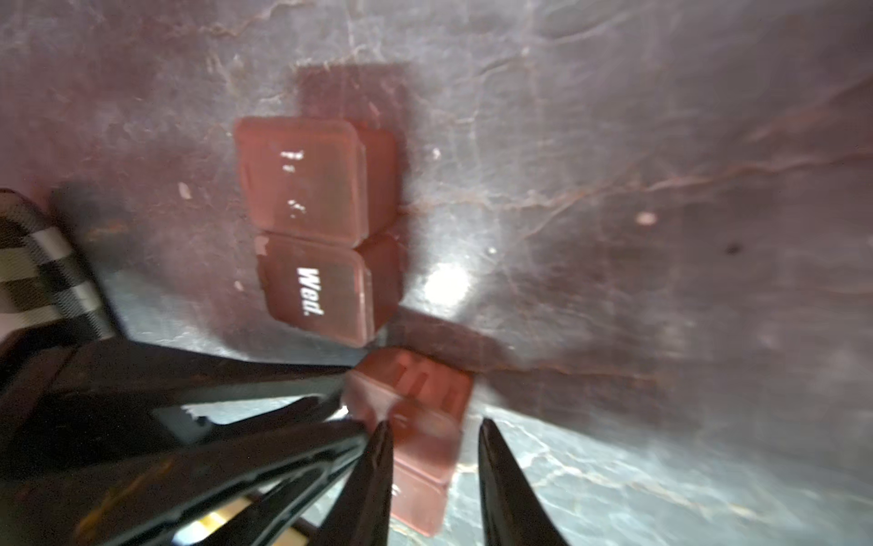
The up/down move of the end effector in its own frame that lines it up with the pill-box located at (316,167) is 2.9 inches up.
Measured left/right from the fingertips, the pill-box located at (316,167) sits 1.0 inches to the left.
